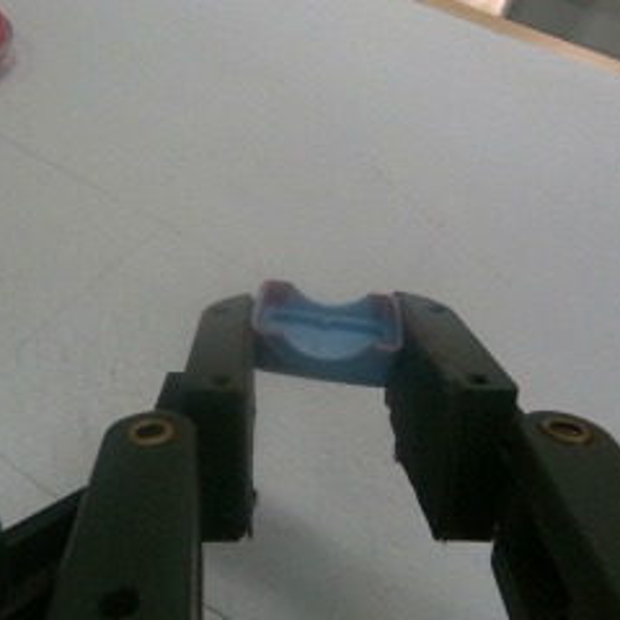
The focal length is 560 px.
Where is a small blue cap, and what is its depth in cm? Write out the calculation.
Pixel: (326, 339)
Edges: (253, 324), (401, 343)
Size in the image = sqrt((401 - 253)^2 + (343 - 324)^2) = 149 px
Real size: about 2.3 cm
Depth = focal length * real size / size in the image = 560 * 2.3 / 149 = 8.6 cm
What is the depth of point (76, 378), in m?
0.15
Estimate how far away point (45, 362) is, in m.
0.15
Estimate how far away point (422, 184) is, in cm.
23.8
